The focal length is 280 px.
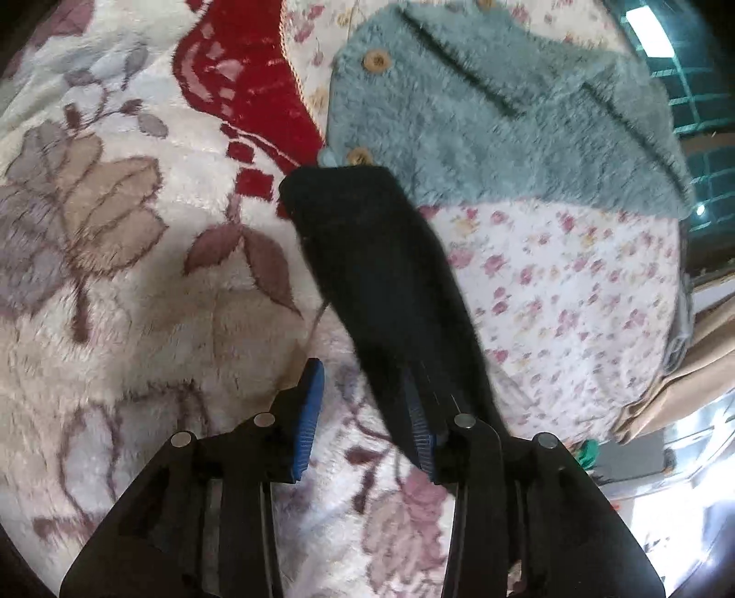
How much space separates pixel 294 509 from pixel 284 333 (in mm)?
97

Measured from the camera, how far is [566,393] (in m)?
0.487

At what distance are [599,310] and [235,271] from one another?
58.1 centimetres

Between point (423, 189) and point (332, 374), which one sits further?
point (423, 189)

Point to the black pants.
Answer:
[372,258]

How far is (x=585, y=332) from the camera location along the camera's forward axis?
0.428m

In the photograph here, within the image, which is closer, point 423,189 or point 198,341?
point 198,341

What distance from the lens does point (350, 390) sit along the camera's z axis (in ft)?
0.560

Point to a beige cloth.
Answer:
(689, 368)

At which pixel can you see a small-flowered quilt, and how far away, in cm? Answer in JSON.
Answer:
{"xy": [574, 285], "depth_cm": 37.1}

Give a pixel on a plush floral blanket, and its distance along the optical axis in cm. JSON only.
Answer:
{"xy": [138, 276], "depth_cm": 9.8}

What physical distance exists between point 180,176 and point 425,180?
0.732 feet

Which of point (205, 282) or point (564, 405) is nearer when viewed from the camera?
point (205, 282)

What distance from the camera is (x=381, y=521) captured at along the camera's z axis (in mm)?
153

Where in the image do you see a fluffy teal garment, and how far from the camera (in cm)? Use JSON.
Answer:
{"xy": [483, 115], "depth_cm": 24.0}

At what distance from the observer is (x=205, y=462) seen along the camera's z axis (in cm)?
6.4

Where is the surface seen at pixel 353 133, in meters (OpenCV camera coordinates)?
(-0.011, -0.175, 0.259)

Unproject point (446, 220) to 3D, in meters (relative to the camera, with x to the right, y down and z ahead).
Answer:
(0.097, -0.094, 0.312)

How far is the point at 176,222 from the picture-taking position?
0.395 ft

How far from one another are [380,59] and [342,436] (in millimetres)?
334

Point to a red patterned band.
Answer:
(248, 69)

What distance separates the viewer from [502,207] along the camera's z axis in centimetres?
30.7

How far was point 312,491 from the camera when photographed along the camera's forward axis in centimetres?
12.5
